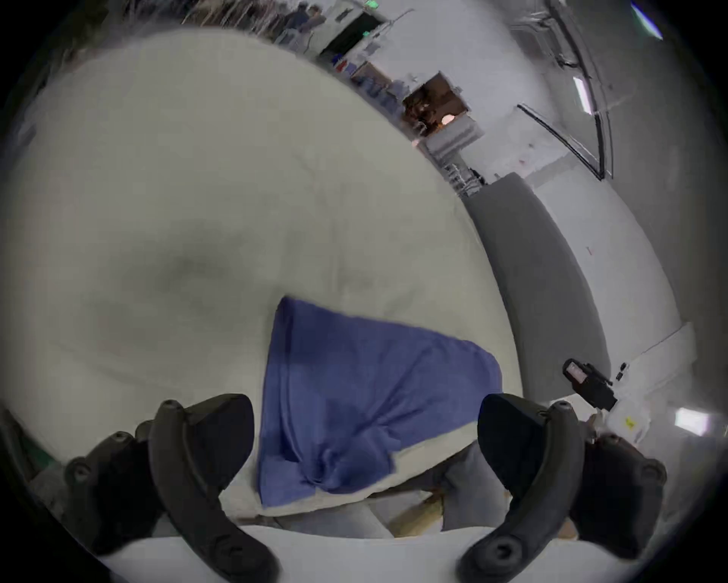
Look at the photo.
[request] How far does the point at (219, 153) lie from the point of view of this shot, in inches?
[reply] 7.3 in
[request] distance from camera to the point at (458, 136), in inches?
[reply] 192.2 in
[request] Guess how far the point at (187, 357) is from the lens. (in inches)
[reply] 4.5 in
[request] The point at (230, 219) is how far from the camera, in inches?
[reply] 7.0 in
